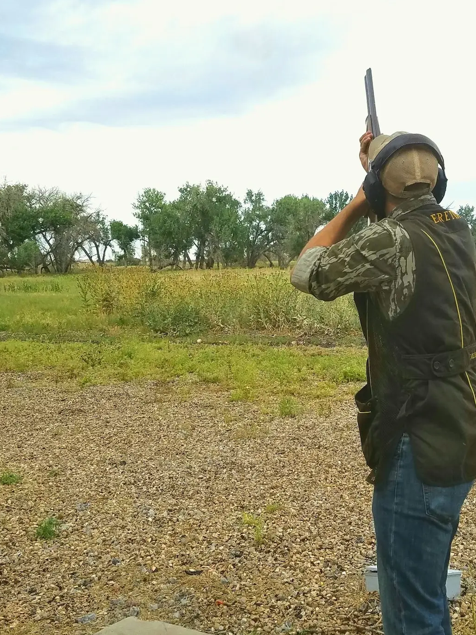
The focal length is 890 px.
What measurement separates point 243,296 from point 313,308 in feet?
4.80

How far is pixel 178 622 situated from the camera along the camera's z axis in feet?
13.0

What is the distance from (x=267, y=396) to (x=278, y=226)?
47.5 metres

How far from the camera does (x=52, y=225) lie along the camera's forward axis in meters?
65.2

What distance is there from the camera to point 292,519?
5.44m

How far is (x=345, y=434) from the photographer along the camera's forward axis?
7811 mm

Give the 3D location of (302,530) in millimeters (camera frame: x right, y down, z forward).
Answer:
(380, 1257, 5205)

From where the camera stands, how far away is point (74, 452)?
7619mm

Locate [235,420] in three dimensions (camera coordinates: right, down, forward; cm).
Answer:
(-2, 101, 872)

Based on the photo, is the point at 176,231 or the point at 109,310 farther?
the point at 176,231

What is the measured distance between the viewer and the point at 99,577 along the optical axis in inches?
182

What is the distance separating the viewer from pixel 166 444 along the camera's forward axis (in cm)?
781

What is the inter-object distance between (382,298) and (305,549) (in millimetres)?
2996

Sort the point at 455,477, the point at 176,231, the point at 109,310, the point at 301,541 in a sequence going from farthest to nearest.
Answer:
the point at 176,231, the point at 109,310, the point at 301,541, the point at 455,477

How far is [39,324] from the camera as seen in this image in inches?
734

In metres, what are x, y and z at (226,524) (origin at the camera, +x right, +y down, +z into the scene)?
(-0.07, 1.26, 5.40)

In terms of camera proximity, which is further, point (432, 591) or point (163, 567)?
point (163, 567)

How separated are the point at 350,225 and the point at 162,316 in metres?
14.9

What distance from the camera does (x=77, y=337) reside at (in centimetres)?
1677

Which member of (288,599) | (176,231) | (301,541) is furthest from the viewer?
(176,231)

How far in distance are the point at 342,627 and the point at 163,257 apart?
57901 mm

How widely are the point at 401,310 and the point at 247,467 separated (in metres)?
4.83

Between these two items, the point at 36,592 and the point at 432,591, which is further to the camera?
the point at 36,592
